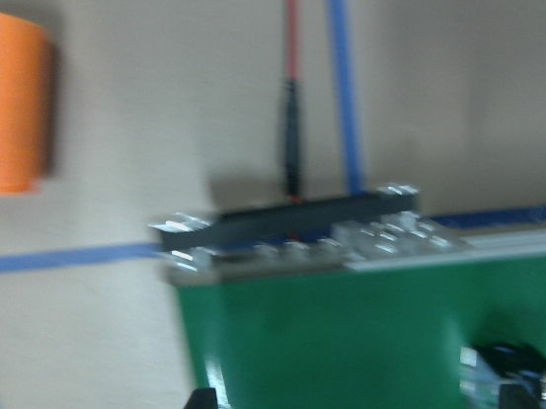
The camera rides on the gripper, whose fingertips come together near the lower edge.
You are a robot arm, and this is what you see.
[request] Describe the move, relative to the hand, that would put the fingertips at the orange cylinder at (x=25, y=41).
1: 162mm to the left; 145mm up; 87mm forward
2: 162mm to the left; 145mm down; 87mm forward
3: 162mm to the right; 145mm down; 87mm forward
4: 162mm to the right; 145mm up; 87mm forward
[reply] 1
